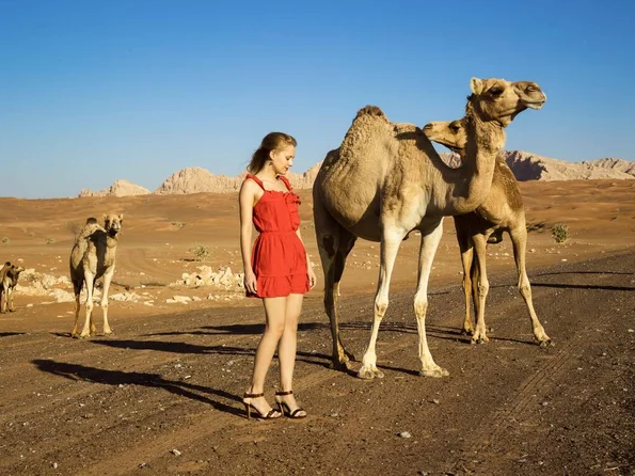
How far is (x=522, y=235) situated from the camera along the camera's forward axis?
10.3 m

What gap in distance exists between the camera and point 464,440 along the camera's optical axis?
5636 millimetres

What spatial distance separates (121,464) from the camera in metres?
5.25

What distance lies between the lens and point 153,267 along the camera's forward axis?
30412mm

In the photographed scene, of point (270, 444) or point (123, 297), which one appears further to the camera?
point (123, 297)

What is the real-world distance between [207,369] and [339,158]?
307 centimetres

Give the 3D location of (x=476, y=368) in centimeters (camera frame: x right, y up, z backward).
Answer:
(186, -153, -833)

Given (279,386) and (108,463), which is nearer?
(108,463)

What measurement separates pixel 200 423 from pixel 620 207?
63911mm

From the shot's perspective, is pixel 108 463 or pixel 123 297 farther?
pixel 123 297

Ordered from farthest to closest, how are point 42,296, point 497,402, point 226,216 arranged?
point 226,216
point 42,296
point 497,402

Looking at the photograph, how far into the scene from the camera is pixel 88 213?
260 ft

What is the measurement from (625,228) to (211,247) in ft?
91.0

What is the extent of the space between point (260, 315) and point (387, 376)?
26.7ft

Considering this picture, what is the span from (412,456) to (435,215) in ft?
11.2

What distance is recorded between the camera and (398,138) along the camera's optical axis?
8374mm

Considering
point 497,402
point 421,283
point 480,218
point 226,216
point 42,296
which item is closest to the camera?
point 497,402

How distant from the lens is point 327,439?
225 inches

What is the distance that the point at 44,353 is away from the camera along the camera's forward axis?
11.0 meters

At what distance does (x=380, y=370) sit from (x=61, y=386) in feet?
12.1

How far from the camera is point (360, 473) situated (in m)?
4.96

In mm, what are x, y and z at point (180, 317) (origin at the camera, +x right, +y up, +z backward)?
(-3126, -1819, -16330)

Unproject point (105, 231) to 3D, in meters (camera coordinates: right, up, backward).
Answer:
(-4.41, 0.14, -14.83)
